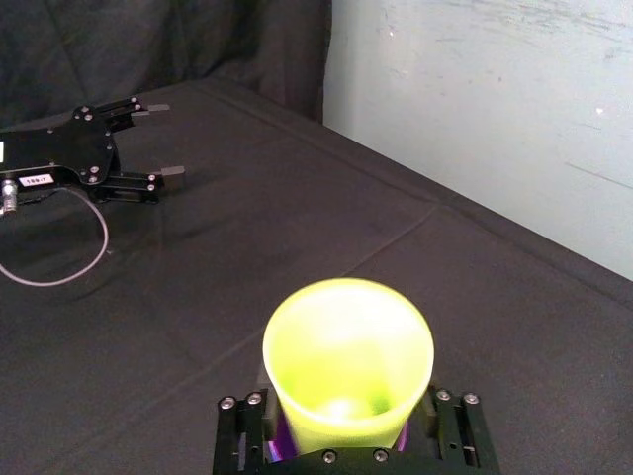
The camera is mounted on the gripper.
At what distance from the camera does the spot at (x=70, y=325) appear?
A: 0.518 m B: 0.332 m
B
Answer this for the image: the spot at (x=230, y=433) closer to the camera than the spot at (x=307, y=230)?
A: Yes B: No
A
Where along the depth axis is the spot at (x=233, y=180), counting from the camera?
A: 0.267 m B: 0.928 m C: 0.498 m
C
Determine the distance from the spot at (x=516, y=209) to the spot at (x=233, y=180).
A: 0.249 m B: 0.517 m
B
What depth would a depth sensor at the camera report for the spot at (x=516, y=209)?
A: 1.126 m B: 0.712 m C: 0.450 m
B
I need to know which is nearer the camera, the spot at (x=618, y=427) or the spot at (x=557, y=148).
A: the spot at (x=618, y=427) B: the spot at (x=557, y=148)
A
Kindly provide the distance between the spot at (x=70, y=325) and the spot at (x=307, y=230).
A: 0.412 m B: 0.236 m
B
